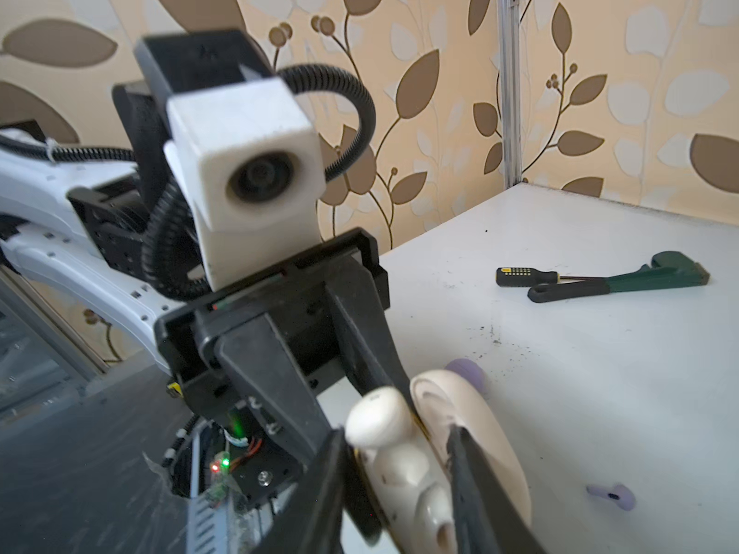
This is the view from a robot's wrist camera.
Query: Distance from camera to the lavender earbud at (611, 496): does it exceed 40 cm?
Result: no
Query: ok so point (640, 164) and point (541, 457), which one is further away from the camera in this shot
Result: Point (640, 164) is further.
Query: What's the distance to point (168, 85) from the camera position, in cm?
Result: Approximately 7.9 cm.
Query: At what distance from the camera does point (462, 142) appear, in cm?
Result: Estimated at 75.9 cm.
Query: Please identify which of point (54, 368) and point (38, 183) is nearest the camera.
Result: That would be point (38, 183).
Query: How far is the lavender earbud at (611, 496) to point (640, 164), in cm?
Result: Estimated: 59.9 cm.
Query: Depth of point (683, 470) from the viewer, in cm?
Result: 24.5 cm, roughly.
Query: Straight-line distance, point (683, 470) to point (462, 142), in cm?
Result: Roughly 70.1 cm.
